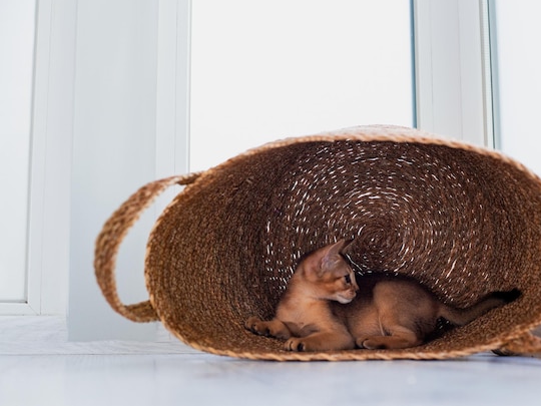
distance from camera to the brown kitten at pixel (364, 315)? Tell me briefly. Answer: Estimated at 5.1 ft.
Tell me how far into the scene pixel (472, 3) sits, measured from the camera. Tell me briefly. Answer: Roughly 6.0 ft from the viewpoint.
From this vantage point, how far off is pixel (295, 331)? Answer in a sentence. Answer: I'd estimate 5.0 ft.
